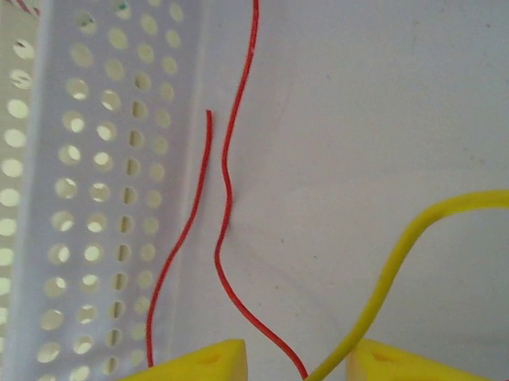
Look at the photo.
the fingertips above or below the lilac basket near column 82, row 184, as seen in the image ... Below
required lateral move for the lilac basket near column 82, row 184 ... Left
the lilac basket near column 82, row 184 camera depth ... 160 millimeters
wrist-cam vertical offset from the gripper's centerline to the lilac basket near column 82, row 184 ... Up: 17 millimeters
